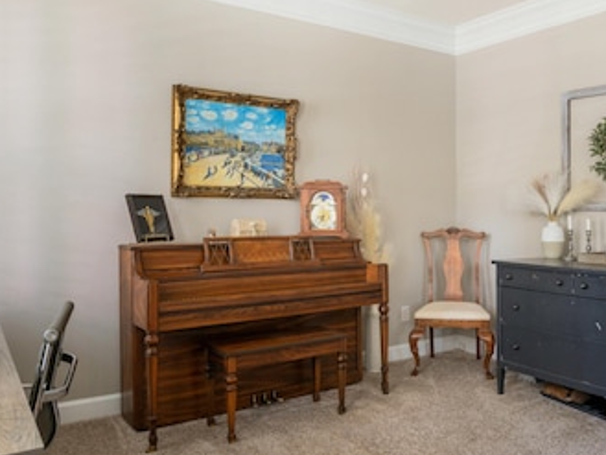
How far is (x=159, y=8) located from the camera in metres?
3.85

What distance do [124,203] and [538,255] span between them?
281 centimetres

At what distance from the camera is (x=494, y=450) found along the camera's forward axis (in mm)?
2919

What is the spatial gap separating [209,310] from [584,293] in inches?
81.1

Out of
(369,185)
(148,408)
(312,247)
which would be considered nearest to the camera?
(148,408)

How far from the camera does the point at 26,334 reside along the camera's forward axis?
350 centimetres

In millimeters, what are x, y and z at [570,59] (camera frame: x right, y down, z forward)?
(1844, -1157, 4045)

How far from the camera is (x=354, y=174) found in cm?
453

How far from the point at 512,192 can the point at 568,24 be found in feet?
4.05

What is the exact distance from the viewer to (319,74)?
4.39m

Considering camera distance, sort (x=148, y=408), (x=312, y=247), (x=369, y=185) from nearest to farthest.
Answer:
(x=148, y=408) → (x=312, y=247) → (x=369, y=185)

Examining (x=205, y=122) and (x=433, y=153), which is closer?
(x=205, y=122)

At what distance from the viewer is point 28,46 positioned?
3.53 metres

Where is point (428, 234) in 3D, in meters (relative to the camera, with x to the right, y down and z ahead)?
(1.01, 0.06, 4.79)

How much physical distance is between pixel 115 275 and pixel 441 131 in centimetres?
275

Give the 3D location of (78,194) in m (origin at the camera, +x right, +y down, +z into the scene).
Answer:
(-1.23, -0.18, 3.63)

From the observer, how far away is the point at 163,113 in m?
3.85

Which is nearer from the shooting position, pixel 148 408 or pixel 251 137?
pixel 148 408

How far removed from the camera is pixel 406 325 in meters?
4.83

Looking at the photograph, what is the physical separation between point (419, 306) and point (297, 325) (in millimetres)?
1342

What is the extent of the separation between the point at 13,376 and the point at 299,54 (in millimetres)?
3062

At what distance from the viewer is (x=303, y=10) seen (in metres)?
4.29

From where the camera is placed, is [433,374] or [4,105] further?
[433,374]
